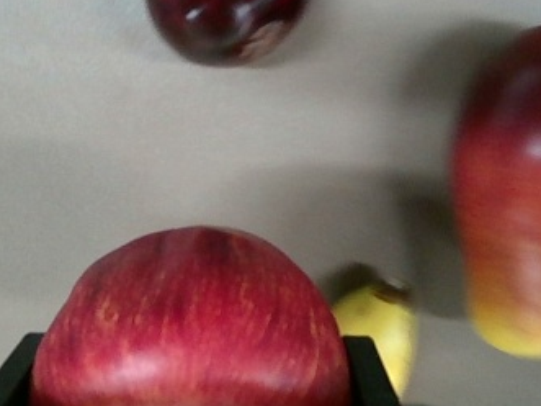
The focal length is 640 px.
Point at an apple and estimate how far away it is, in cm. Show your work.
Position in the image: (190, 388)
Endpoints: (33, 376), (348, 376)
Apparent size = 348 − 33 = 315 px
True size ≈ 6.4 cm
Distance = focal length × true size / apparent size = 640 × 6.4 / 315 = 13.0 cm
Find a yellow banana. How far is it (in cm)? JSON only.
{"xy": [375, 310], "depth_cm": 24.7}
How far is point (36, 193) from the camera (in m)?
0.281
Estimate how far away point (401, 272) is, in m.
0.271
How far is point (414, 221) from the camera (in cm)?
26.6
